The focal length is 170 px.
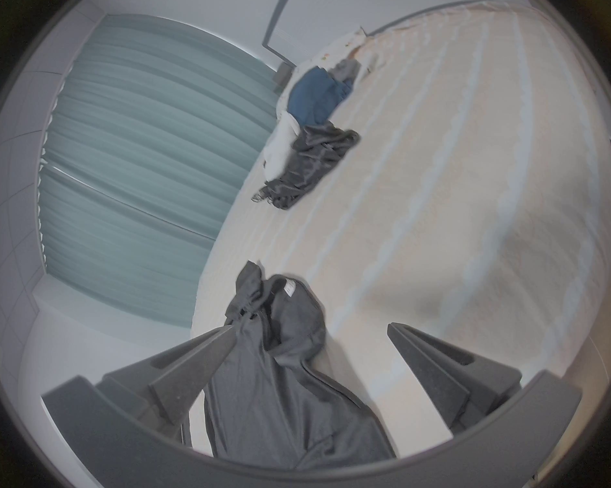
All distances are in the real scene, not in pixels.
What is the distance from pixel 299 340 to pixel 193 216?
1.725 meters

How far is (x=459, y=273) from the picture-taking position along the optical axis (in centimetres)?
9.6

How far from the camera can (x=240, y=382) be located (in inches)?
10.43

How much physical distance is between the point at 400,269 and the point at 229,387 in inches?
16.78

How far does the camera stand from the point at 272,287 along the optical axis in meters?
0.261

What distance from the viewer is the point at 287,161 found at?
13.61 inches

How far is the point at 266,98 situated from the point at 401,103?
5.162 feet

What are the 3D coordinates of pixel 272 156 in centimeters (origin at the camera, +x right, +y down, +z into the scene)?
(-7.6, -20.1, 35.4)

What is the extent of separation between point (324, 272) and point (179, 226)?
1.780 meters

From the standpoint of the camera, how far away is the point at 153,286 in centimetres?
159.1

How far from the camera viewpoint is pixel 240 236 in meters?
0.625

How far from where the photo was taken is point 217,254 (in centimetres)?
95.1

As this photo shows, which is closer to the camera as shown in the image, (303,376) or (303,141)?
(303,376)

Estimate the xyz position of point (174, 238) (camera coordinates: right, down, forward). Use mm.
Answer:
(-1358, -54, 1467)

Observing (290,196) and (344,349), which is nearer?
(344,349)

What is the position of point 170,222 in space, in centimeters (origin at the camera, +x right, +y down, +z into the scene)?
(-133.3, -21.4, 137.5)

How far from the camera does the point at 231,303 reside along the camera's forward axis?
36.3 centimetres

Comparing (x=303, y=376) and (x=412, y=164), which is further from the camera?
(x=412, y=164)

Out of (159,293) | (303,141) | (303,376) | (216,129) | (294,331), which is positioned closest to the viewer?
(303,376)

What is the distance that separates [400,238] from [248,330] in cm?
31.5

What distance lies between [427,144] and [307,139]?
0.661 feet

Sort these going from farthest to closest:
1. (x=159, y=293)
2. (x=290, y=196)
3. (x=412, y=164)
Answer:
(x=159, y=293) > (x=290, y=196) > (x=412, y=164)

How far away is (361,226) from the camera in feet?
0.626
